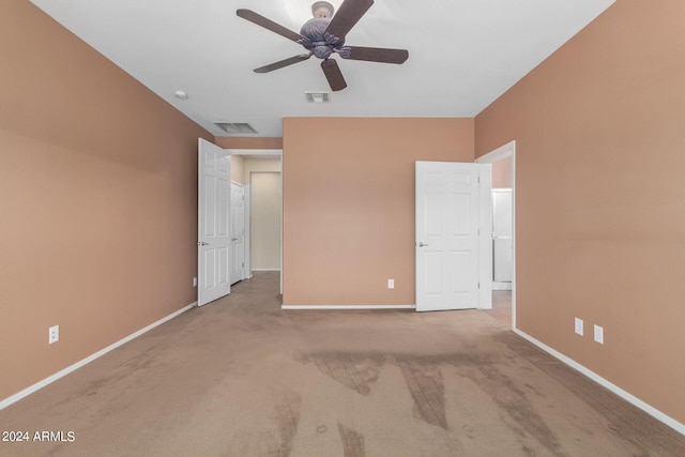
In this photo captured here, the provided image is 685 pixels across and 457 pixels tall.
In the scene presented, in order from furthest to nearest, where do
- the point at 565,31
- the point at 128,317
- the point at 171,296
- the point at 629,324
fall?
1. the point at 171,296
2. the point at 128,317
3. the point at 565,31
4. the point at 629,324

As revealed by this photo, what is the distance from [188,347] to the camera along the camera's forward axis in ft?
9.05

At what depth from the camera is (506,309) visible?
396 centimetres

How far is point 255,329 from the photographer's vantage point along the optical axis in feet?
10.7

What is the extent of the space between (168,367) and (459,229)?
3.62 meters

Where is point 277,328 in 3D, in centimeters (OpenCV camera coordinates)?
(-75, 115, 329)

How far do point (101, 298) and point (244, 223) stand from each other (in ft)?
12.5

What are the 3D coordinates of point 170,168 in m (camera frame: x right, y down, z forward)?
(-2.20, -0.77, 3.67)

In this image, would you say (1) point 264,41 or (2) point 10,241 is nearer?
(2) point 10,241

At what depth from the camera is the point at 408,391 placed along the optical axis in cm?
201

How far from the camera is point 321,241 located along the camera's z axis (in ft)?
13.3

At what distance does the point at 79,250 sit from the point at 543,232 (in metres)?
4.10

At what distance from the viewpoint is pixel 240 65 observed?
277cm

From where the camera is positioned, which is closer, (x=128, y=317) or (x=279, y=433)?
(x=279, y=433)

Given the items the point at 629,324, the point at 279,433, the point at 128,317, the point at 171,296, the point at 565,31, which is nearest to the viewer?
the point at 279,433

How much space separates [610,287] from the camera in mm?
2039

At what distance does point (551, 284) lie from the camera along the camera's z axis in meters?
2.60

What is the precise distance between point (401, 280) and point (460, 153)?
2.01 meters

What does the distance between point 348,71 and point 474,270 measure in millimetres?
3001

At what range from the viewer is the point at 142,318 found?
3.14 metres

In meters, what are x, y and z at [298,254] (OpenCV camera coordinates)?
(-0.63, 0.36, 4.03)

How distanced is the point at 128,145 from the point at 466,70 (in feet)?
11.5

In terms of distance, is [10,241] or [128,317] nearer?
[10,241]
